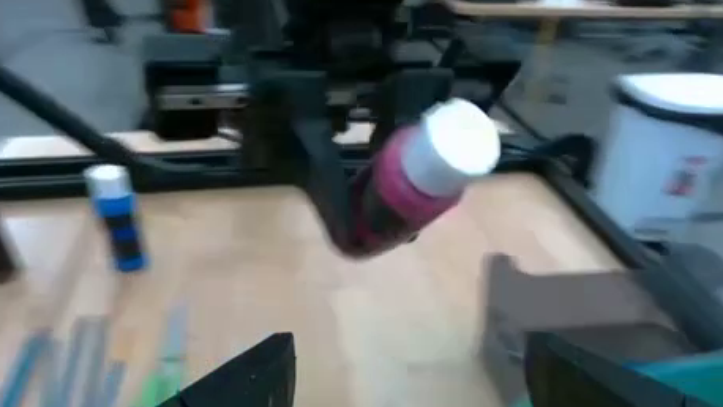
If you traced a finger across the picture starting from its right side, would it hit the pink paint bottle located at x=442, y=152 after the blue bottle located at x=112, y=196?
Answer: No.
In standard pixel coordinates, does the blue bottle located at x=112, y=196 have a larger x-coordinate than the pink paint bottle located at x=442, y=152?
Answer: No.
Suppose both were swapped for identical balls at the same spots. Which ball would appear tinier, the pink paint bottle located at x=442, y=152 or the blue bottle located at x=112, y=196?
Answer: The blue bottle.
